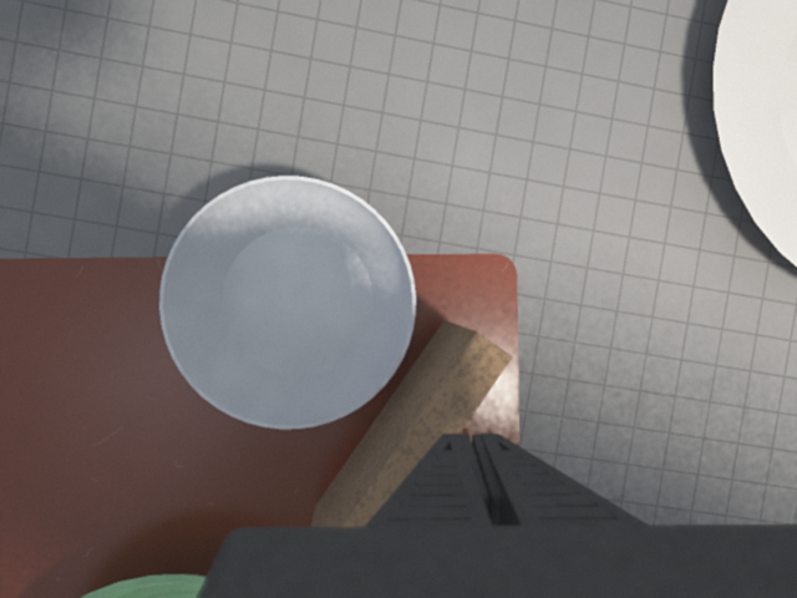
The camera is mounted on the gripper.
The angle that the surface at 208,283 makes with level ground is 53°.
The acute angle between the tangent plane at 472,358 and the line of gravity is 89°.
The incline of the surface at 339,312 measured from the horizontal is 0°.
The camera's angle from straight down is 4°.
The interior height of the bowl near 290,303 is 2.7 cm.
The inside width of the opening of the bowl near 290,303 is 9.8 cm.
